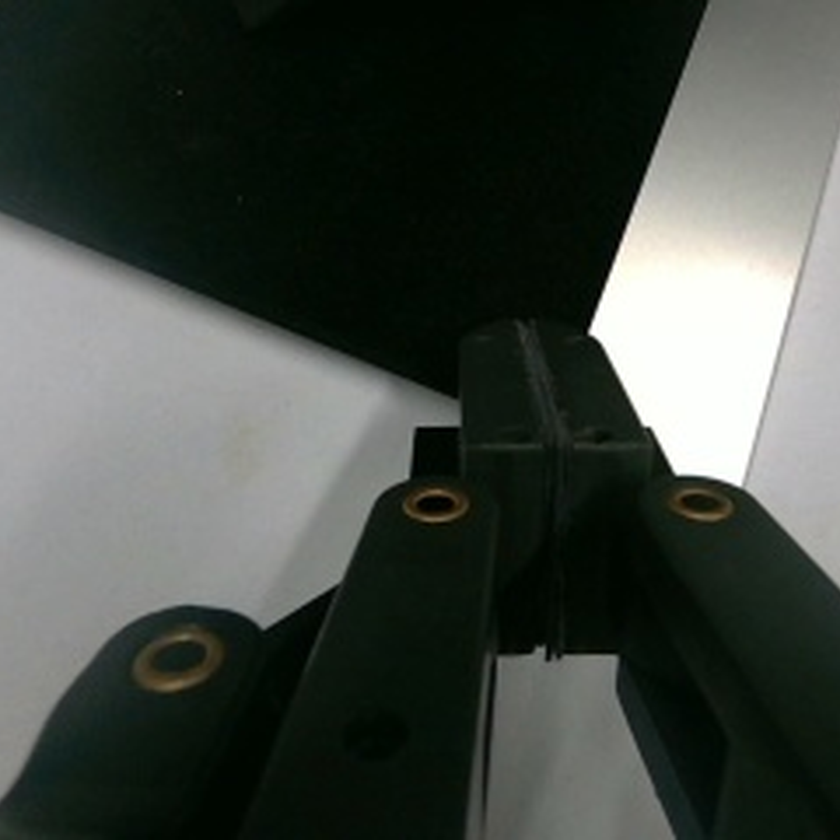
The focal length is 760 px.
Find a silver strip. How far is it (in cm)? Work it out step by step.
Pixel: (694, 306)
Edges: (643, 200), (805, 244)
Apparent size = sqrt((805 - 643)**2 + (244 - 200)**2) = 168 px
Actual size ~ 2.9 cm
Depth = focal length * actual size / apparent size = 760 * 2.9 / 168 = 13.1 cm
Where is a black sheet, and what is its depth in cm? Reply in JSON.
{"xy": [358, 166], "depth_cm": 12.1}
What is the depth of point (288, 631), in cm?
6.3
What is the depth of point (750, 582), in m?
0.06
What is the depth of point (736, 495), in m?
0.07
